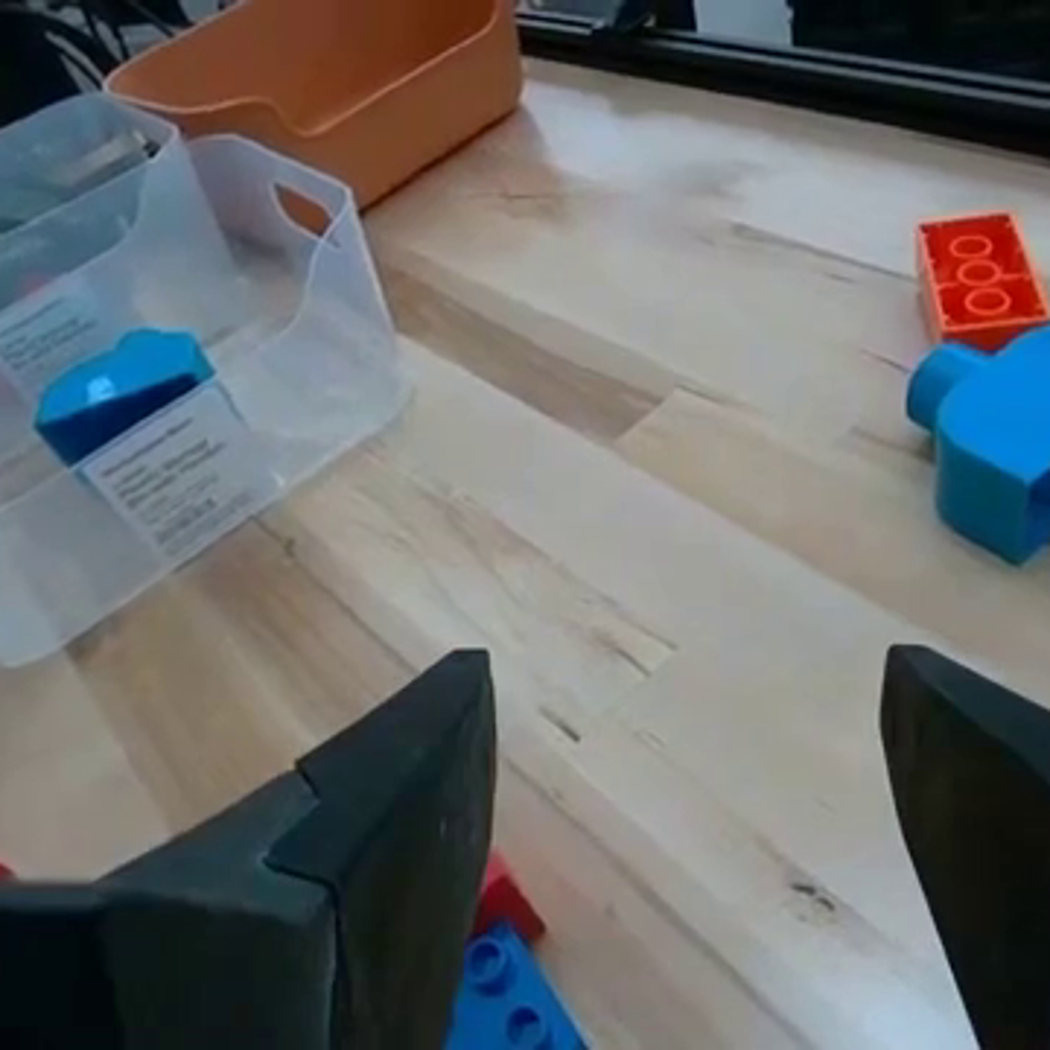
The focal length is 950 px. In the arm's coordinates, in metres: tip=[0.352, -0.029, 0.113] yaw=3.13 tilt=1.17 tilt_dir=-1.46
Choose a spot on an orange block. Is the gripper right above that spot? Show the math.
Orange block: at (984, 281)
Going straight down, the gripper lands at: (807, 1032)
Offset right in the image ≈ 0.093 m
Offset up in the image ≈ 0.217 m
Image right, in the arm's axes = (cos(yaw), sin(yaw)) = (cos(3.13), sin(3.13)) = (-1.000, 0.012)
Image up, in the arm's axes = (-sin(yaw), cos(yaw)) = (-0.012, -1.000)
Move = offset right * image right + offset up * image up = 0.093 * (-1.000, 0.012) + 0.217 * (-0.012, -1.000) = (-0.096, -0.216) m
New position = tip + move = (0.352, -0.029) + (-0.096, -0.216) = (0.256, -0.245) m
Distance to move = sqrt((-0.096)^2 + (-0.216)^2) = 0.236 m
Lined up (within 0.02 m)? 0.236 >= 0.02, so no
